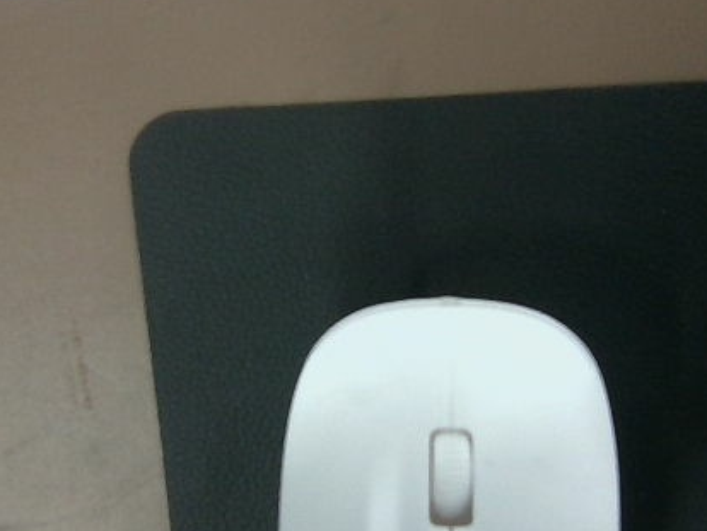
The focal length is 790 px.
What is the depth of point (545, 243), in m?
0.17
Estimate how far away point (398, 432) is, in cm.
14.0
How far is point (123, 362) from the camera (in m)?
0.17
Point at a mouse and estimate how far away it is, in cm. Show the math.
Location: (449, 516)
Edges: (280, 505), (619, 505)
Apparent span = 619 - 280 = 339 px
Real span: about 6.0 cm
Distance from the camera = focal length * real span / apparent span = 790 * 6.0 / 339 = 14.0 cm
